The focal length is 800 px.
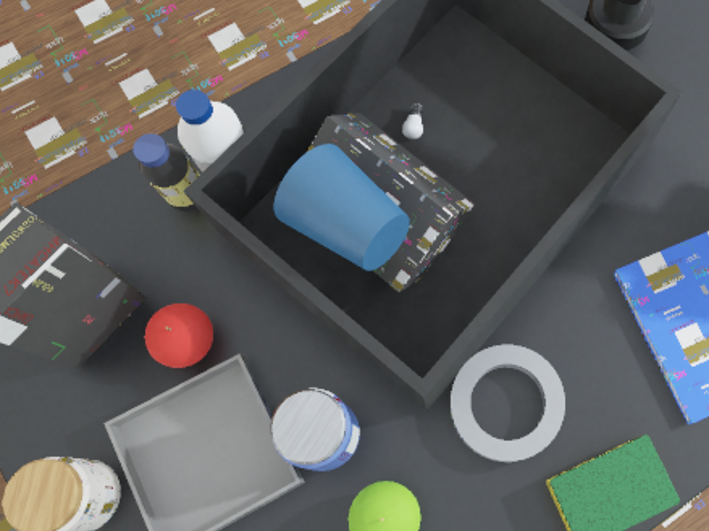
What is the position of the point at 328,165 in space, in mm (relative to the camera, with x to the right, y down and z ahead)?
(-23, -91, 736)

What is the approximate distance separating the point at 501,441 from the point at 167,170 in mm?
424

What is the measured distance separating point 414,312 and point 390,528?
222mm

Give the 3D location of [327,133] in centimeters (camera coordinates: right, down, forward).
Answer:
(-2.6, -13.1, 80.6)

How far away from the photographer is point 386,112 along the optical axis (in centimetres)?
92.1

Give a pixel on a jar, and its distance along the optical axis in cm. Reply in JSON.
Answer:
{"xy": [315, 430], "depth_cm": 72.8}

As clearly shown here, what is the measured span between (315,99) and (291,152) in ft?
0.23

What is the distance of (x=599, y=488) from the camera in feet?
2.48

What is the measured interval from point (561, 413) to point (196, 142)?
0.44m

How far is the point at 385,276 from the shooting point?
811 mm

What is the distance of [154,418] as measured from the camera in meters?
0.85

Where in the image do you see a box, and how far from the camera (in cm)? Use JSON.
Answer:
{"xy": [36, 289], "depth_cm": 72.3}

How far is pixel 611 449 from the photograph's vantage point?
79.5 centimetres

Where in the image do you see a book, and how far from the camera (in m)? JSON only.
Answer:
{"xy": [701, 326], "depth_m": 0.802}

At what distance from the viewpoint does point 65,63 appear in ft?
6.39

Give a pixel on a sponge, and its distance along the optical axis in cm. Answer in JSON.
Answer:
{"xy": [612, 493], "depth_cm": 75.2}

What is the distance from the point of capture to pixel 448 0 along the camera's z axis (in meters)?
0.93

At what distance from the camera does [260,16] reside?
6.344 ft
